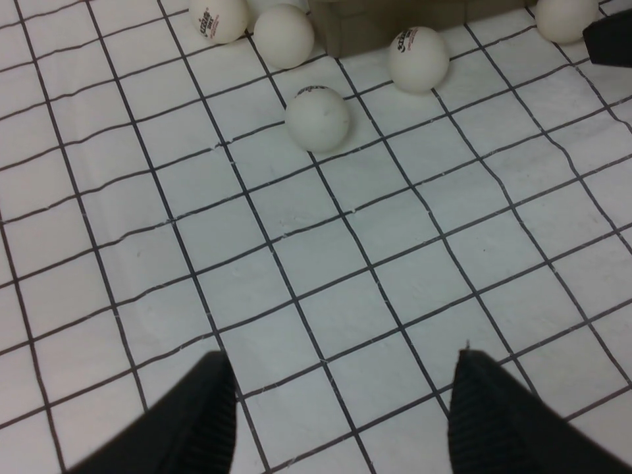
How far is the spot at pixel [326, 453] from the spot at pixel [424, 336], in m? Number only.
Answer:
0.082
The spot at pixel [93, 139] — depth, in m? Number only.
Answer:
0.391
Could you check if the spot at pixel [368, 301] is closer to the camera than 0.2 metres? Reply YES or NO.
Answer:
NO
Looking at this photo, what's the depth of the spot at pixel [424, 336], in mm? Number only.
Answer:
329
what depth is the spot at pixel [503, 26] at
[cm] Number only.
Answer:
42.3
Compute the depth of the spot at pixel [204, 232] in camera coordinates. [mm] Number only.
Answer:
360
